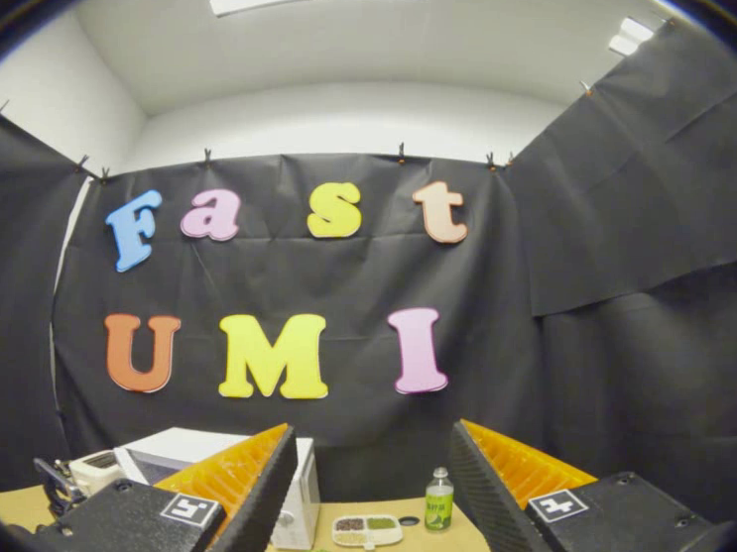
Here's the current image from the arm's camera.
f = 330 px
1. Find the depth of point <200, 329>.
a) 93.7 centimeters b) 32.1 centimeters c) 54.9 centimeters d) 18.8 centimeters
a) 93.7 centimeters
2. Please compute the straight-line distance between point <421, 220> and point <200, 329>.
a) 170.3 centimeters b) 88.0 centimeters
b) 88.0 centimeters
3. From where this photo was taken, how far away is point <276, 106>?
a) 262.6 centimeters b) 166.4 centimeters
b) 166.4 centimeters
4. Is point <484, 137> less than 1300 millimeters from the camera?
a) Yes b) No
b) No
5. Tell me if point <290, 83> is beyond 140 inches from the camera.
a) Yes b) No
b) No
